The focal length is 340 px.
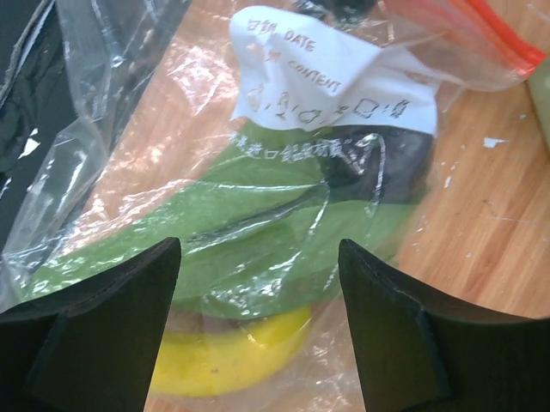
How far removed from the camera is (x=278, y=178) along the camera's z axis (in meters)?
0.19

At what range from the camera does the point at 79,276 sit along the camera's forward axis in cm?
19.7

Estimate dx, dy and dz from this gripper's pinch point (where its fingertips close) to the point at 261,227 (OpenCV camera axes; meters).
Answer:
(0.000, -0.006, 0.038)

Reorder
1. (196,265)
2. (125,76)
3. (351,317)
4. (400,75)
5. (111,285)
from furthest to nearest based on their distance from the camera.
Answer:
(125,76) > (196,265) > (400,75) > (351,317) > (111,285)

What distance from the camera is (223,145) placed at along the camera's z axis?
0.731 feet

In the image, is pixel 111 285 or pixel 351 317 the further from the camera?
pixel 351 317

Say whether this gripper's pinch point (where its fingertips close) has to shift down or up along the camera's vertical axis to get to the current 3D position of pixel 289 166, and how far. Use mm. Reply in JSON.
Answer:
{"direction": "up", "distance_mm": 41}

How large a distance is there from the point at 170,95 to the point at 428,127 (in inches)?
6.25

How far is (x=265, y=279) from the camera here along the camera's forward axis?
18.5 centimetres

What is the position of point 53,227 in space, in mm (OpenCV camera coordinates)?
(-146, 16, 221)

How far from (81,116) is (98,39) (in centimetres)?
5.1

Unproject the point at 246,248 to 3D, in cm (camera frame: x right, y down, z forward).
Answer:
(-1.5, 2.5, 18.7)

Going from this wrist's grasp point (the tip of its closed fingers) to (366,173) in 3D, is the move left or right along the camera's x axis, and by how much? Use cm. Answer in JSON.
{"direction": "right", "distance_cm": 5.6}

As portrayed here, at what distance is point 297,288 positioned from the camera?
0.616 feet

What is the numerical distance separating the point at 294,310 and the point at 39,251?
174mm

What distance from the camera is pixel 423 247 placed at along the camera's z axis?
233mm

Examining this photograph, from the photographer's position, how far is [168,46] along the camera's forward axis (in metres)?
0.22

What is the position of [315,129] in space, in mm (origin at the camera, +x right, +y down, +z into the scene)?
(22, -37, 167)

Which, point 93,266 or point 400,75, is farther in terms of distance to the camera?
point 93,266

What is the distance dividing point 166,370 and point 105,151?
142 mm

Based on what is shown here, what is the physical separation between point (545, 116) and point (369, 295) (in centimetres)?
21.2

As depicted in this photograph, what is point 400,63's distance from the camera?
6.01 inches

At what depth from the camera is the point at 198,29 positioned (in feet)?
0.72

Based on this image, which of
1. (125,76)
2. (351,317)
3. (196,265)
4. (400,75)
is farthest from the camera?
(125,76)

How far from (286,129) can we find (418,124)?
0.218ft

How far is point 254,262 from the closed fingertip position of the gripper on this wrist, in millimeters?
40
